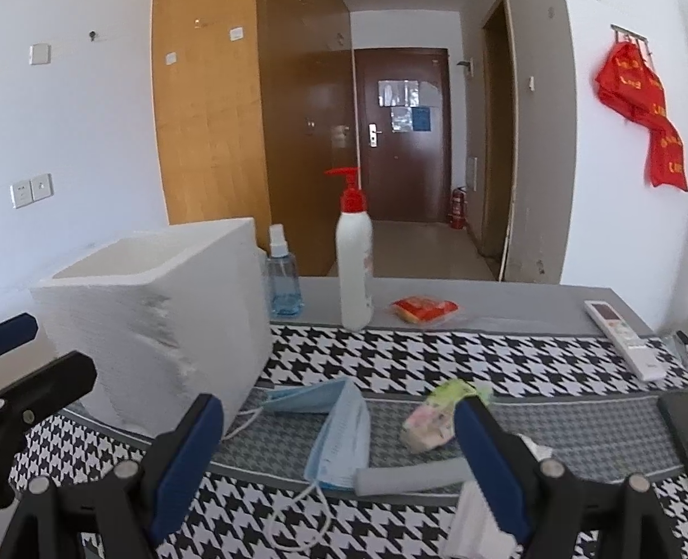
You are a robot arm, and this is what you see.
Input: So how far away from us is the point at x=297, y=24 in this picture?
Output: 156.7cm.
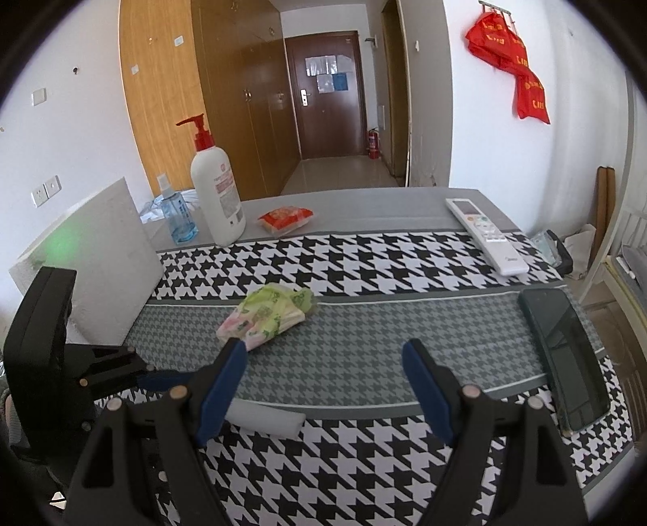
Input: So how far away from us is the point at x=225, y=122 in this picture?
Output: 124.0cm.
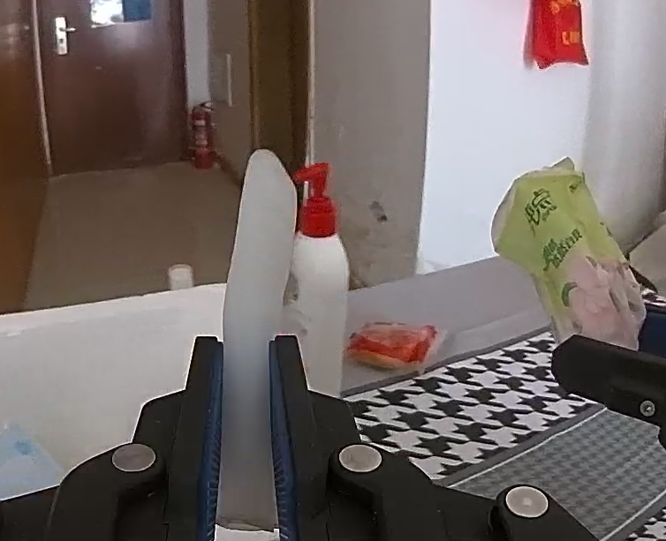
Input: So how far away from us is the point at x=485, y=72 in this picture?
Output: 145.0cm.
